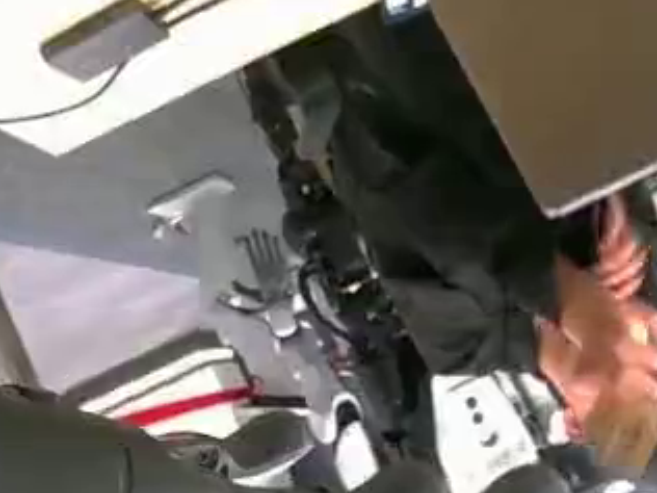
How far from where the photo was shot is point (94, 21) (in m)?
0.565

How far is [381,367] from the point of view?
224.2 centimetres

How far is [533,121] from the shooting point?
0.409 meters

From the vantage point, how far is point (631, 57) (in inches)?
15.92

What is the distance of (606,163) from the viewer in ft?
1.277

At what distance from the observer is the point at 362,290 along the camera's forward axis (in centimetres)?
228.3

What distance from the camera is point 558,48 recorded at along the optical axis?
419 mm

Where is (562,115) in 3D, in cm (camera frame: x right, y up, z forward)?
(10.8, 6.0, 40.5)

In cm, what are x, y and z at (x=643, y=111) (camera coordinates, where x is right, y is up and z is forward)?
(14.2, 6.1, 39.2)

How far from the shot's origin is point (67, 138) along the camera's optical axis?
2.405 ft

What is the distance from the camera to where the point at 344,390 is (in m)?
2.165
